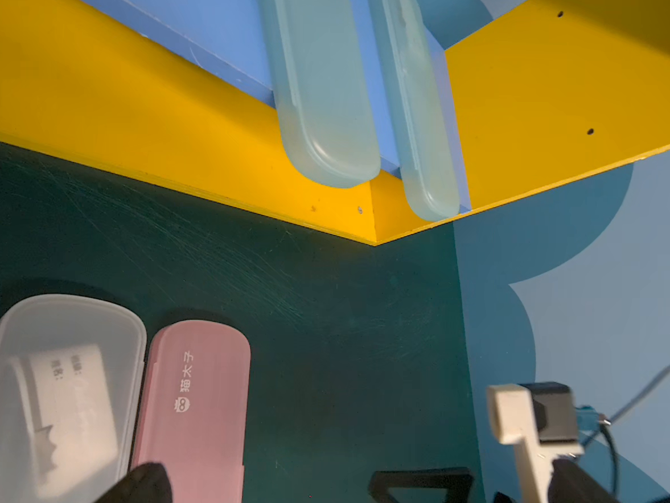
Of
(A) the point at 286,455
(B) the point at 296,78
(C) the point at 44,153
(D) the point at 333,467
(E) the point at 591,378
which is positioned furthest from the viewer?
(E) the point at 591,378

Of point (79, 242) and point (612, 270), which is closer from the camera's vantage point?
point (79, 242)

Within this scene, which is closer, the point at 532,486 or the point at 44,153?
the point at 532,486

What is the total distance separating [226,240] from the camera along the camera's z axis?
345 millimetres

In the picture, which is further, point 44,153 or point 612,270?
point 612,270

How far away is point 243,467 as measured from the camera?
297 mm

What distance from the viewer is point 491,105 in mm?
419

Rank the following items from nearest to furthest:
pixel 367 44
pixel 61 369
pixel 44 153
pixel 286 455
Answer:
pixel 61 369
pixel 44 153
pixel 367 44
pixel 286 455

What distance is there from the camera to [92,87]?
27.6 cm

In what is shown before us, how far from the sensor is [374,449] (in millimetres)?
438

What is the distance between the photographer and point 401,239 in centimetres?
57.9

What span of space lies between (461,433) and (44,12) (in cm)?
67.1

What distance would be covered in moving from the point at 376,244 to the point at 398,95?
0.770 ft

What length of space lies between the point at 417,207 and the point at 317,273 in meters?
0.154

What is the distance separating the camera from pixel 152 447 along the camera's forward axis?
25.5cm

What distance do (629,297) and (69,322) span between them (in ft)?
2.348

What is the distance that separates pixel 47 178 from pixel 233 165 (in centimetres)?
13.7

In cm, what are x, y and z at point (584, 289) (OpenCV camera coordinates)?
(42.8, 6.0, 62.5)

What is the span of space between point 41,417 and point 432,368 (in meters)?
0.483

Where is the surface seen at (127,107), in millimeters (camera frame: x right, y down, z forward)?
(-152, -99, 292)

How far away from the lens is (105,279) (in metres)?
0.269

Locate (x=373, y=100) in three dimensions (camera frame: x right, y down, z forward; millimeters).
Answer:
(32, -110, 298)

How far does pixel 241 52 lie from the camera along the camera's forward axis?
20.2cm
